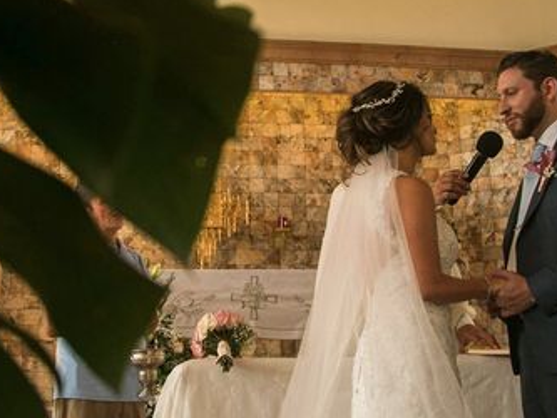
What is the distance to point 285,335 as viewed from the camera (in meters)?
8.48

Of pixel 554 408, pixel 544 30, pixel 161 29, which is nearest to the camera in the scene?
pixel 161 29

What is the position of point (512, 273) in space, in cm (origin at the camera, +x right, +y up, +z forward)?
(71, -19, 302)

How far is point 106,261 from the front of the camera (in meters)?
0.24

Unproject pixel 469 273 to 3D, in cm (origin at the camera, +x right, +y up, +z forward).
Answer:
(203, -68, 1060)

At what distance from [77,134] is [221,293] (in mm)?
8448

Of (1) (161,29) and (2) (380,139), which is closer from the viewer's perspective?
(1) (161,29)

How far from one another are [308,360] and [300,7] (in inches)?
285

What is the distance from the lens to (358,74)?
10.5 m

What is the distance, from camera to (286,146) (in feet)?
34.3

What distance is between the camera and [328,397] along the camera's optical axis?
3294 mm

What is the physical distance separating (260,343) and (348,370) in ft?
20.9

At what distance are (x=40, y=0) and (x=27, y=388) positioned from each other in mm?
122

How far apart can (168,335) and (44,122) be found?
4664 millimetres

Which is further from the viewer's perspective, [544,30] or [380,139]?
[544,30]

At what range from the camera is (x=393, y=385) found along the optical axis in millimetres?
3037

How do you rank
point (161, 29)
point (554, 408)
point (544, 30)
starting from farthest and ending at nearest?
point (544, 30) → point (554, 408) → point (161, 29)

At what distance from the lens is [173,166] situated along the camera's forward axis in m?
0.22

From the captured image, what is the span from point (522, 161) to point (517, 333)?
24.3ft

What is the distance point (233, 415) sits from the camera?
4.03m

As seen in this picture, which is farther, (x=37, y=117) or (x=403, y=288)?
(x=403, y=288)

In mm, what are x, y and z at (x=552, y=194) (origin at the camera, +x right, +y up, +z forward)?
(842, 44, 3040)

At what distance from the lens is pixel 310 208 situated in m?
10.4
